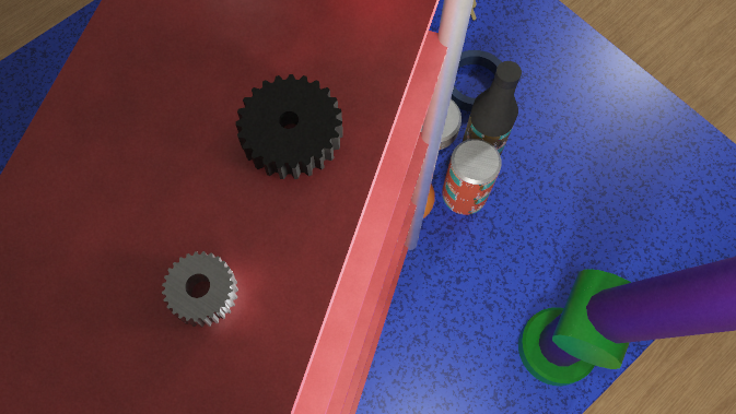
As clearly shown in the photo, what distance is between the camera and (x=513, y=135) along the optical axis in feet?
3.498

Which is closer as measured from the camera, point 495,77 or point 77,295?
point 77,295

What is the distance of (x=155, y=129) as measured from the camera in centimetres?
31.3

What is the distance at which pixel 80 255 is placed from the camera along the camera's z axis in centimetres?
29.1

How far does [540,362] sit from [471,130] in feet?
1.041

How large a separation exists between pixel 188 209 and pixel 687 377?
60.19 inches

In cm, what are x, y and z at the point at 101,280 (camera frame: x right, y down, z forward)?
(-11.1, 3.0, 28.7)

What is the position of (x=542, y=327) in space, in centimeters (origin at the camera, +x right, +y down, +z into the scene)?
(22.9, 15.7, 92.7)

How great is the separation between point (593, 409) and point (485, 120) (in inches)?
35.29

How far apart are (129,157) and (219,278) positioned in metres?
0.076

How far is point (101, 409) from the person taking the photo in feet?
0.883

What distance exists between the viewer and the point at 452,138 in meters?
1.034

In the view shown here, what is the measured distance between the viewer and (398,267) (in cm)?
98.2

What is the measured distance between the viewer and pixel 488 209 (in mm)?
1023

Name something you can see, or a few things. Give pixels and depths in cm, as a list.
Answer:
- can (470, 176): 90.9 cm
- gear (191, 276): 27.8 cm
- bottle (495, 108): 89.0 cm

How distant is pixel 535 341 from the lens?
3.021ft
